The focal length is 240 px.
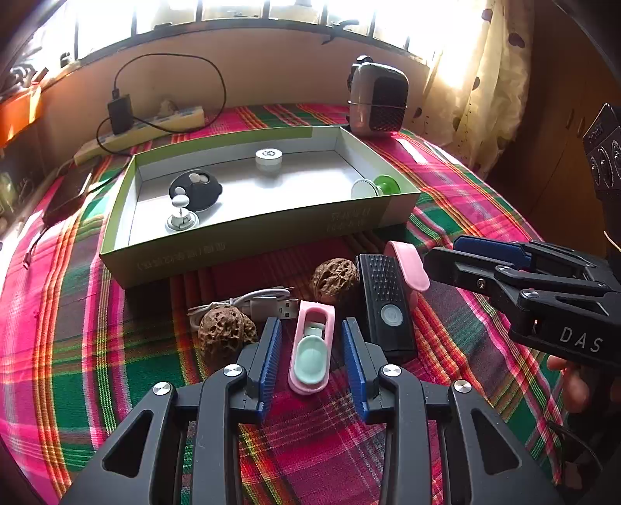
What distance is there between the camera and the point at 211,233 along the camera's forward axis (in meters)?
0.127

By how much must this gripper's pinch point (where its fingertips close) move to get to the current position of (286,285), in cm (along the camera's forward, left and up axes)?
(1.7, 1.5, 2.2)

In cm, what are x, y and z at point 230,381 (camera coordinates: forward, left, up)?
(7.0, 2.7, -3.9)

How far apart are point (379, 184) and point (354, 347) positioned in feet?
0.512

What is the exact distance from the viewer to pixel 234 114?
0.386 metres

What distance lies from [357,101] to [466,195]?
8.43 inches

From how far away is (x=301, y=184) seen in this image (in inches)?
8.76

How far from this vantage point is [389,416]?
2.46 inches

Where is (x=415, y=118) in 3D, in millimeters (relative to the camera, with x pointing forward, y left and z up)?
(642, -353, 489)

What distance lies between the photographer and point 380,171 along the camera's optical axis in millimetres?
220

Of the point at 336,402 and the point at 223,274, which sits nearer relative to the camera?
the point at 336,402

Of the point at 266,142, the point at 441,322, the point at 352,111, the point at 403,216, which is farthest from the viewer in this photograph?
the point at 352,111

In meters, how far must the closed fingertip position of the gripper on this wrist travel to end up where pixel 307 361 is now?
0.030

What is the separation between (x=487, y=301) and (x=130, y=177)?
1.094 ft

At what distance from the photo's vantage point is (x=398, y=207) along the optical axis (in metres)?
0.183

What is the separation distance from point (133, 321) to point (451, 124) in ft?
2.840

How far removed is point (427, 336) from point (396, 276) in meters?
0.045

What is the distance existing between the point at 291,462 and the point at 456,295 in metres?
0.160

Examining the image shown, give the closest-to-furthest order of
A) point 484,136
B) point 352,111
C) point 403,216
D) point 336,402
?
point 336,402, point 403,216, point 352,111, point 484,136

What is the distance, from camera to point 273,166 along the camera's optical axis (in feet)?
0.719

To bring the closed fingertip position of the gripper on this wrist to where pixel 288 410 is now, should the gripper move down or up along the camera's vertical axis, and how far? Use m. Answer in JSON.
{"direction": "down", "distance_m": 0.036}

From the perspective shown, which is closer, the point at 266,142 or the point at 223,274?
the point at 223,274

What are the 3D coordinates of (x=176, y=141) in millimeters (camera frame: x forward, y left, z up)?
(285, 203, 185)

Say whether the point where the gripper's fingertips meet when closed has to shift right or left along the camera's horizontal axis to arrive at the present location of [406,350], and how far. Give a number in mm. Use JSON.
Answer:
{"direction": "right", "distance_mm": 48}

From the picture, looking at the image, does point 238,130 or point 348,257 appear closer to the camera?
point 348,257

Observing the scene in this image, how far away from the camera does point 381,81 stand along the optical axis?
0.892ft

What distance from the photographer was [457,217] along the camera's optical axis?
232 millimetres
